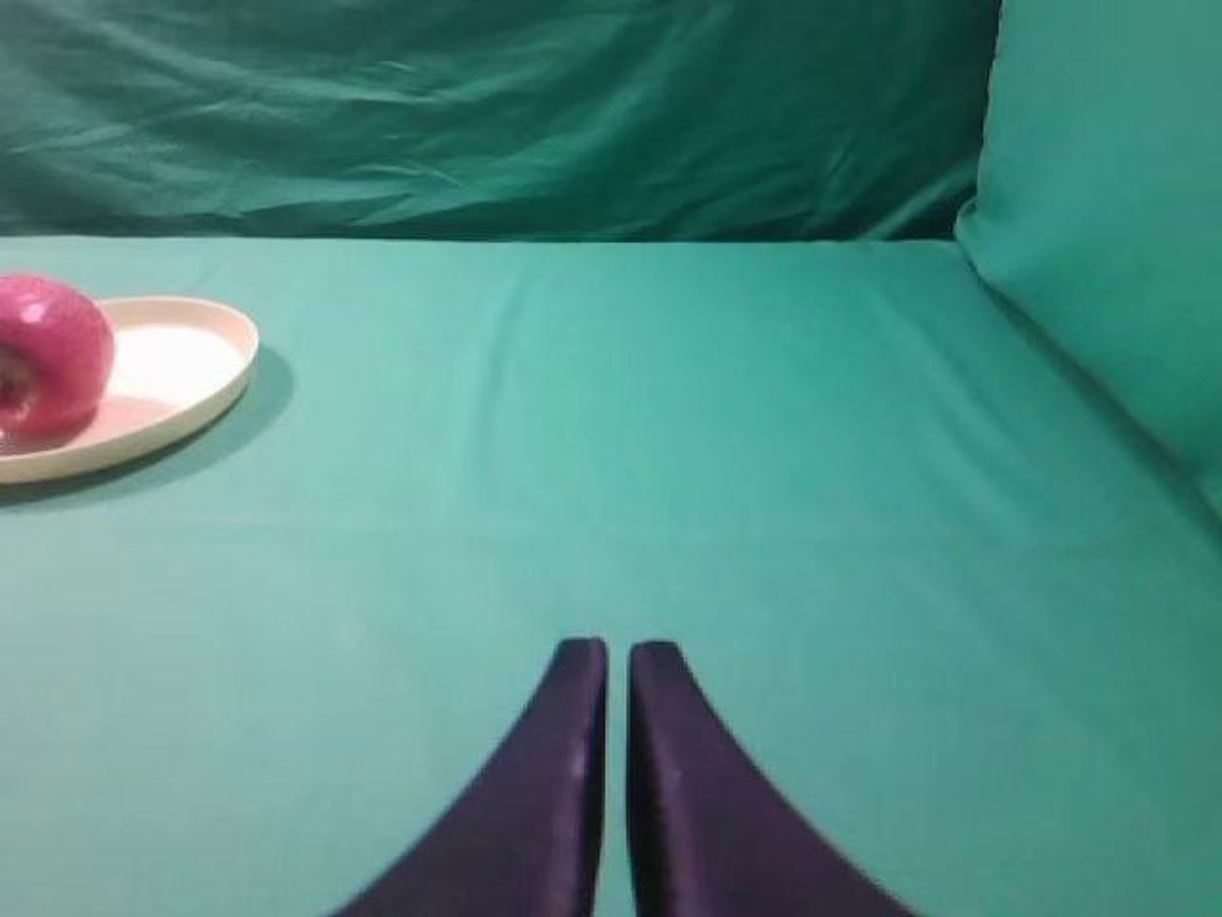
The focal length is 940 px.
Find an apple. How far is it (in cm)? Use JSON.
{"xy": [58, 339], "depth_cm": 45.5}
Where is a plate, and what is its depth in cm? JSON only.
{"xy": [184, 352], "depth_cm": 55.9}
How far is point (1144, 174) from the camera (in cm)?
44.6
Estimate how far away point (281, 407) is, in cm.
50.8
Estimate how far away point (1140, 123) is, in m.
0.448
